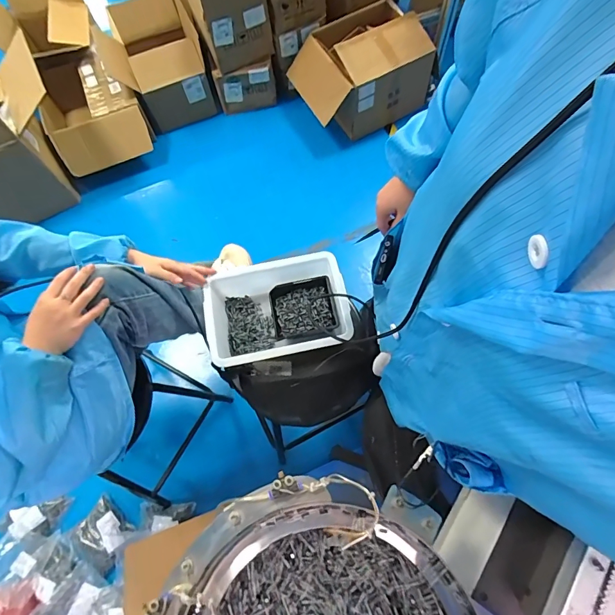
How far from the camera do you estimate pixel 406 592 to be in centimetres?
48.4

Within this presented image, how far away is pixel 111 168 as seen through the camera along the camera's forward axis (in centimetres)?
154.5

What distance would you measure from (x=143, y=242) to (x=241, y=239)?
0.387 m

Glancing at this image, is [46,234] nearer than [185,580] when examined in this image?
No

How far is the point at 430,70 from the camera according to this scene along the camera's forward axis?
4.689 feet

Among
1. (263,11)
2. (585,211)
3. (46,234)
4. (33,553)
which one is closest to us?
(585,211)

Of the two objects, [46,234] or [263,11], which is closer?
[46,234]

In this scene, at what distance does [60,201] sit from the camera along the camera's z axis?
4.858 feet

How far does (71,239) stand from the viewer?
724 millimetres

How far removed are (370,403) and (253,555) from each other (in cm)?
37.8

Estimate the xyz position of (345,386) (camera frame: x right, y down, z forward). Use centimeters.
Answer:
(7.5, 15.6, 77.4)

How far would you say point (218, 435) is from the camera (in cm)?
123.6

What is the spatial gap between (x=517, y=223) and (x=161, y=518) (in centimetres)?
119.7

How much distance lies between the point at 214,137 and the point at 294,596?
160.8cm

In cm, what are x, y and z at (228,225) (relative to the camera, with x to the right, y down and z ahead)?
(-32.0, -33.5, 160.2)

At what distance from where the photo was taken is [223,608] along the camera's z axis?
469 millimetres

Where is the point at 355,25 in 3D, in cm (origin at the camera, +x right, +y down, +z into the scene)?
(17.5, -103.0, 144.1)

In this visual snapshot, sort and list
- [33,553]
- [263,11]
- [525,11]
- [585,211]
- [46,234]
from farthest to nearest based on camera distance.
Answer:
[263,11] > [33,553] > [46,234] > [525,11] > [585,211]

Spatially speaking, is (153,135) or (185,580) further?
(153,135)

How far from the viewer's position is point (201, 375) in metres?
1.308

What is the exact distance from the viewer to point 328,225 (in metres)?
1.714

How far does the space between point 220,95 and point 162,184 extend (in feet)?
1.405

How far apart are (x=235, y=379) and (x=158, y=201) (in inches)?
40.77
